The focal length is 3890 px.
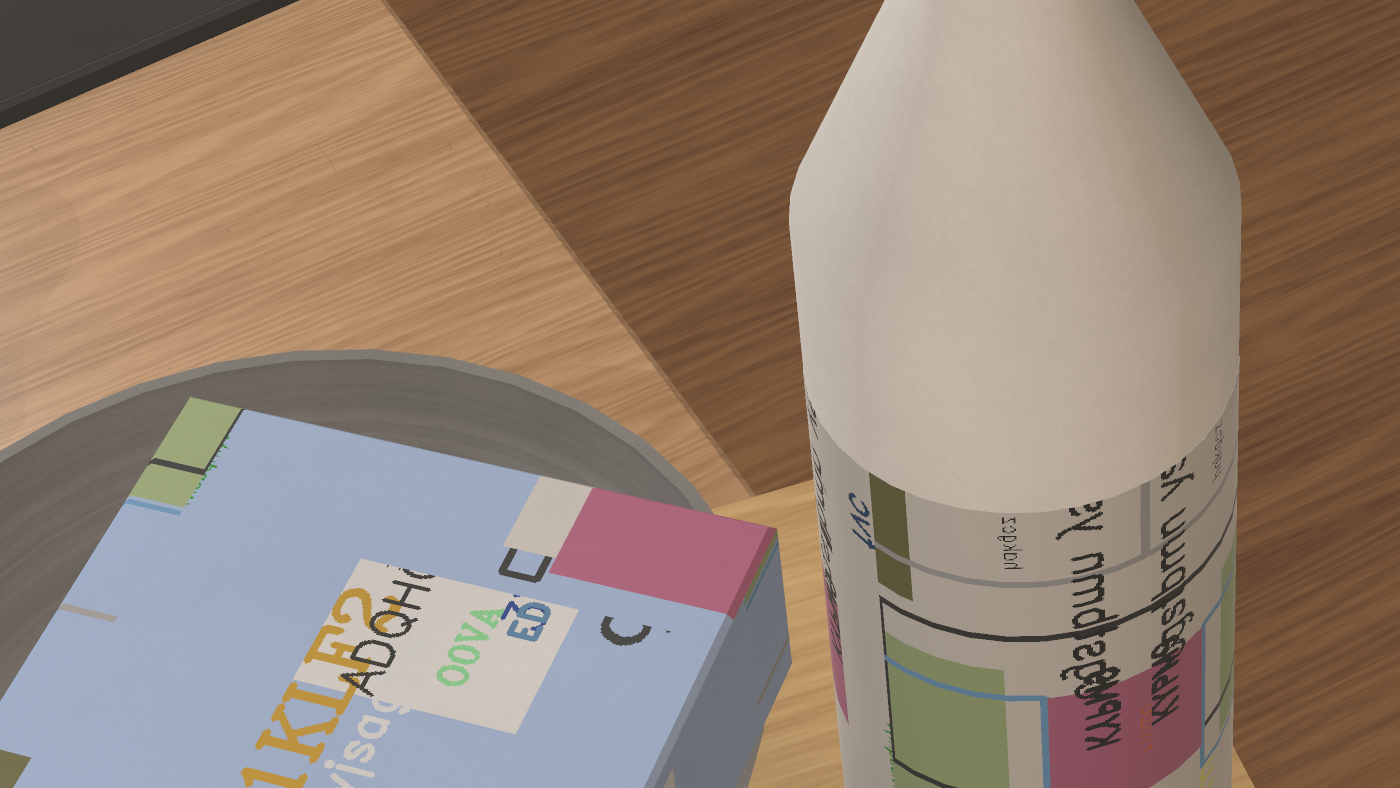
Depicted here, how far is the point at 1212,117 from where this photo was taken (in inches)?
85.92

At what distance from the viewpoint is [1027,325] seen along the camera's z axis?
62.7 centimetres

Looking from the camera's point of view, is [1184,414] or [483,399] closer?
[1184,414]

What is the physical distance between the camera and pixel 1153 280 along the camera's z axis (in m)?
0.630

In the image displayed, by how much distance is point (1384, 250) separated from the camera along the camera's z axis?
2.098 meters

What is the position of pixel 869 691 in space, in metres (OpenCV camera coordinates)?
(0.031, 0.055, 0.714)

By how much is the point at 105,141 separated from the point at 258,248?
0.059 meters

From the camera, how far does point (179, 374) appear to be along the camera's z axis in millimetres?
837

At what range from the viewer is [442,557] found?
46.6 centimetres

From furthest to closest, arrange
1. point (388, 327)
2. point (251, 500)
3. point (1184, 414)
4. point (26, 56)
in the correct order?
point (26, 56) → point (388, 327) → point (1184, 414) → point (251, 500)

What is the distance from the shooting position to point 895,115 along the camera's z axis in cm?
62.3

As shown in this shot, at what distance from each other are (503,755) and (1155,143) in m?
0.221

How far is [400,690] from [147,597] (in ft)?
0.117

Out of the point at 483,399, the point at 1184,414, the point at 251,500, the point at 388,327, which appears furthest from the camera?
the point at 388,327

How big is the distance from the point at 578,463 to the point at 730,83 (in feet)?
4.682

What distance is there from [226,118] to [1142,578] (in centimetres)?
37.1

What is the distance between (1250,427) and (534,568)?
5.196 feet

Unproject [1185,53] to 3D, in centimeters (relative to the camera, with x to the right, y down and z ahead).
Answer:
(27.7, -19.4, 222.1)

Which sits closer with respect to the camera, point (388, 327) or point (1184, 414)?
point (1184, 414)

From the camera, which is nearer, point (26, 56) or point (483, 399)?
point (483, 399)

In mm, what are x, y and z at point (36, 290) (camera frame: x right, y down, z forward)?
(-160, -25, 936)

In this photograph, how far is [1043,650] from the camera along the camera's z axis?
68.1 cm

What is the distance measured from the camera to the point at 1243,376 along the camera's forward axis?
6.703 feet
